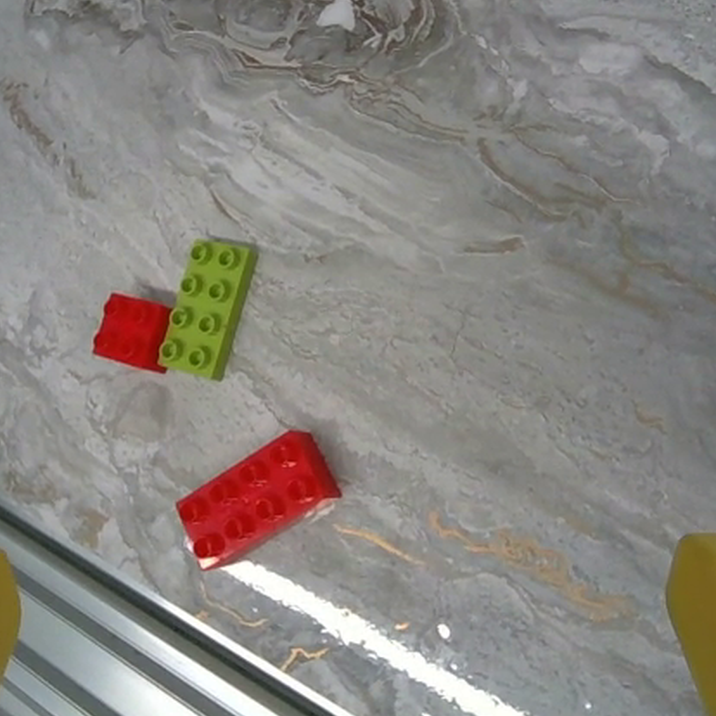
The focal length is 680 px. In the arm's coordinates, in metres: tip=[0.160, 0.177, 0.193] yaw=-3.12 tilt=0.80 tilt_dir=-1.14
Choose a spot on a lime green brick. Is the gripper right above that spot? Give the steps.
Lime green brick: at (215, 284)
Where the gripper would land: (523, 531)
Offset right in the picture ≈ -0.127 m
Offset up in the picture ≈ 0.112 m
Picture right, in the arm's axes = (cos(yaw), sin(yaw)) = (cos(-3.12), sin(-3.12)) = (-1.000, -0.022)
Picture up, in the arm's axes = (-sin(yaw), cos(yaw)) = (0.022, -1.000)
Move = offset right · picture right + offset up · picture up = -0.127 · (-1.000, -0.022) + 0.112 · (0.022, -1.000) = (0.129, -0.109) m
Target = tip + move = (0.160, 0.177) + (0.129, -0.109) = (0.289, 0.068) m
Length of the move = √(0.129² + (-0.109)²) = 0.169 m
Lined up (within 0.02 m)? 0.169 ≥ 0.02, so no
